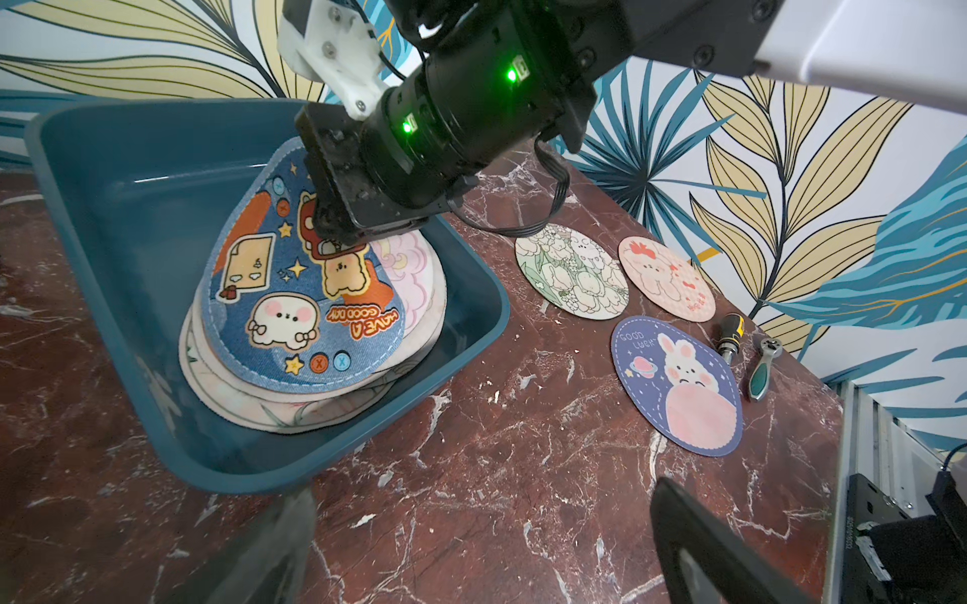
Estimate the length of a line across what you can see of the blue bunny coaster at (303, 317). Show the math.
Physical size: about 15.5 cm
Opposite edges: (234, 211), (349, 385)
Size in pixels = sqrt((349 - 234)^2 + (385 - 211)^2) = 209 px
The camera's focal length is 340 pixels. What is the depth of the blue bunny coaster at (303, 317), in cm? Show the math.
Distance from the camera = focal length * physical size / size in pixels = 340 * 15.5 / 209 = 25.2 cm
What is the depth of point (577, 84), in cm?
13.8
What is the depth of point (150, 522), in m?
0.198
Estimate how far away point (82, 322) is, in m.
0.247
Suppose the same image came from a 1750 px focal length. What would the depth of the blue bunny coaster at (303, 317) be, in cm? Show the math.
Distance from the camera = focal length * physical size / size in pixels = 1750 * 15.5 / 209 = 129.8 cm
